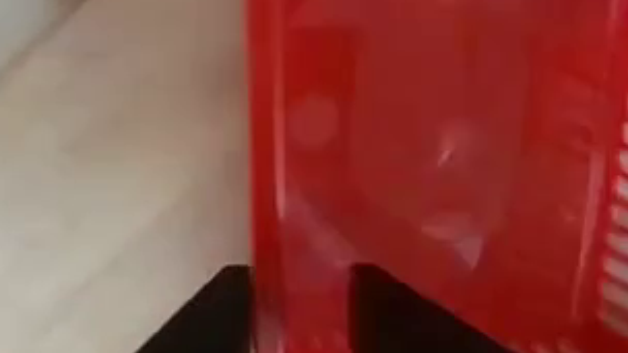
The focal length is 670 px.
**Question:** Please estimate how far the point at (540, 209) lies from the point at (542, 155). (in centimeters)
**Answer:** about 1.3 cm

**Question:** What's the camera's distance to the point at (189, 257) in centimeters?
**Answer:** about 15.7 cm

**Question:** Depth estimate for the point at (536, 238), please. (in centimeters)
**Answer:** about 16.9 cm

